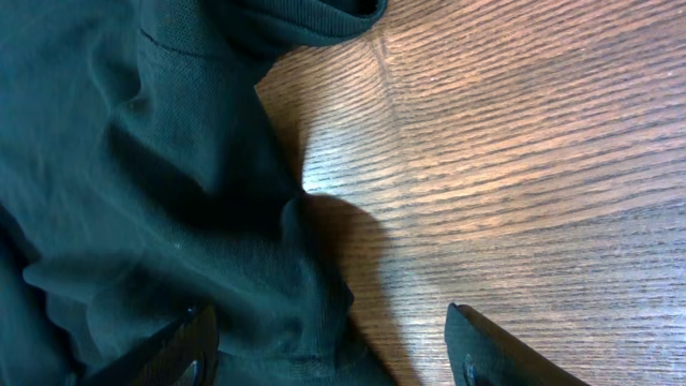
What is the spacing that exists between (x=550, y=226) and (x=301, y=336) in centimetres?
9.9

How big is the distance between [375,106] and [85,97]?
18.0 cm

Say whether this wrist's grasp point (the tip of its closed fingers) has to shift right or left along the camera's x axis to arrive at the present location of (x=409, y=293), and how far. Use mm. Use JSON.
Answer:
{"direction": "right", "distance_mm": 28}

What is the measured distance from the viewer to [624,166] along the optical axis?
0.337ft

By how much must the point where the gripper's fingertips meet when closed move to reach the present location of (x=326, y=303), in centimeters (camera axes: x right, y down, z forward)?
(-0.5, 0.8, 3.8)

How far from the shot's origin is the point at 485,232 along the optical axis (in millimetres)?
121

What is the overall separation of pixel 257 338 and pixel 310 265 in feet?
0.151

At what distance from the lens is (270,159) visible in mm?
144

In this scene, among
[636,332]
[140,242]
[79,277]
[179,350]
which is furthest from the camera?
[79,277]

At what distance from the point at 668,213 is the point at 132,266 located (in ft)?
0.757

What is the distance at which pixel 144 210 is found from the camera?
0.451 ft

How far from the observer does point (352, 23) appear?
0.406 ft

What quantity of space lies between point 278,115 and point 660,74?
0.127 m

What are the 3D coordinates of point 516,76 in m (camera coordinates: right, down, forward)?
(0.057, -0.037, 0.111)

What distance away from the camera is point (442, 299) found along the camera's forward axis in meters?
0.130

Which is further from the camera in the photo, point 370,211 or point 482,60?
point 370,211

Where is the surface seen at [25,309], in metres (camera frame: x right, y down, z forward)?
(-0.228, 0.085, 0.250)

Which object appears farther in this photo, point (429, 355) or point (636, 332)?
point (429, 355)

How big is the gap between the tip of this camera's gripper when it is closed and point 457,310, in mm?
31

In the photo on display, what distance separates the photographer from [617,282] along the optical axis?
107 millimetres

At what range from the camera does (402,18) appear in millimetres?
122

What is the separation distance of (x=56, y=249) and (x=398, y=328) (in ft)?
0.773

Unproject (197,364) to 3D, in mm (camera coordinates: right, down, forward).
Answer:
(-33, 40, 80)

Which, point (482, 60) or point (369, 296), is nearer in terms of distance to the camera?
point (482, 60)

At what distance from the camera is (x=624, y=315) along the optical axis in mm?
107

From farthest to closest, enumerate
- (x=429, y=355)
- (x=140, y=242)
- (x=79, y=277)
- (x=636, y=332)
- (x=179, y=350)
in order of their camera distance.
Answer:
(x=79, y=277) → (x=140, y=242) → (x=429, y=355) → (x=636, y=332) → (x=179, y=350)

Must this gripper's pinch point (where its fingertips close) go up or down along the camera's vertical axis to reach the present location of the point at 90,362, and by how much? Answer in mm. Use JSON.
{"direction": "down", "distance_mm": 83}
